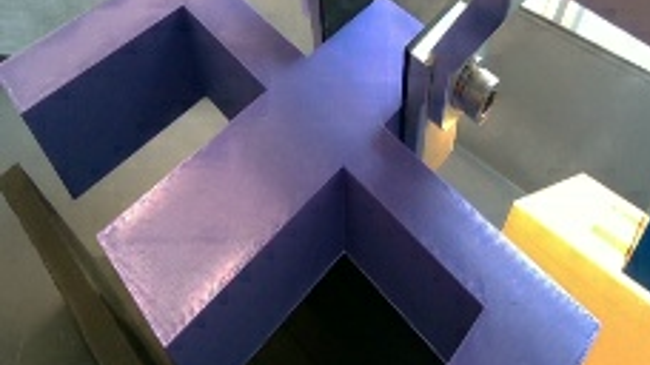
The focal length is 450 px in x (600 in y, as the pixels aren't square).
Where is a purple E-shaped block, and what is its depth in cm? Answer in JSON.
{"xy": [309, 172], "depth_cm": 11.1}
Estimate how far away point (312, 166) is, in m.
0.112
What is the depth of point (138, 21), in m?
0.138
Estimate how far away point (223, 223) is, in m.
0.104
